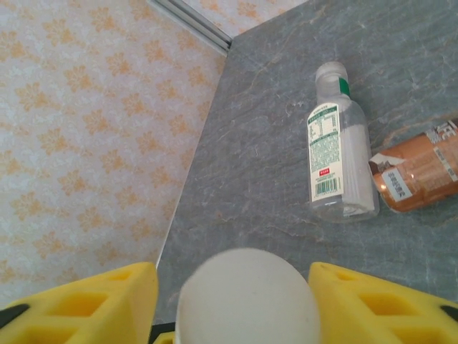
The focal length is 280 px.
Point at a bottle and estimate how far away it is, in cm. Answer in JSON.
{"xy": [344, 196], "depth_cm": 26.7}
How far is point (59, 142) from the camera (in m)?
0.582
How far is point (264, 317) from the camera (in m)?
0.070
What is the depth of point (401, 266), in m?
0.270
